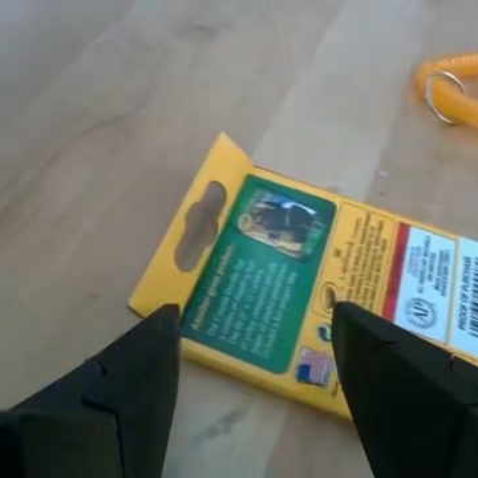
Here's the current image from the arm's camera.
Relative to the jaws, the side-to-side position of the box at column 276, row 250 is 0.4 inches right.
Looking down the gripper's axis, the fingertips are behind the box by 1.2 inches.
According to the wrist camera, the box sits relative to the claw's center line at 0.3 inches up.
